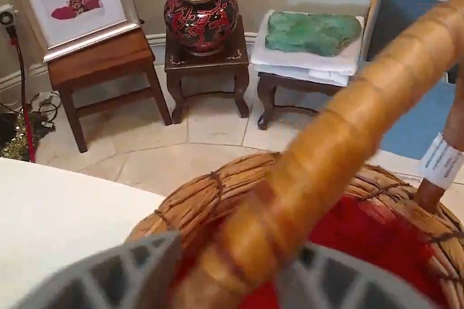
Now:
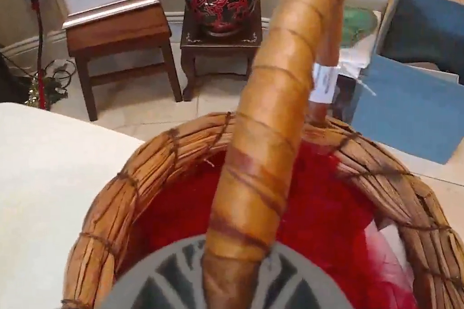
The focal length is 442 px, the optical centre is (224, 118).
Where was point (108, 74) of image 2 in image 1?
[94, 104]
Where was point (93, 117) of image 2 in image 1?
[82, 149]
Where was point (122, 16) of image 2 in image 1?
[104, 44]
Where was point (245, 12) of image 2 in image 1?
[227, 29]
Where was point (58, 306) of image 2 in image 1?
out of view
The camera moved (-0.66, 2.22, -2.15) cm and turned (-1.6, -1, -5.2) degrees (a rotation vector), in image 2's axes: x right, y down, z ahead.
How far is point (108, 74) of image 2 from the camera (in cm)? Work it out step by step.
In image 1: (94, 104)
Lens distortion: small
With the camera's turn undone = (94, 104) rotated by (1.6, 1, 5.2) degrees = (104, 80)
Shift in y = 80 − 74 = 6 px, too small to triangulate
Depth by eye ≈ 139.4 cm
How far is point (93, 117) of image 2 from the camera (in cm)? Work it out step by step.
In image 1: (82, 149)
Lens distortion: small
With the camera's turn undone = (82, 149) rotated by (1.6, 1, 5.2) degrees = (89, 124)
Shift in y = 124 − 117 = 7 px, too small to triangulate
Depth by eye ≈ 143.9 cm
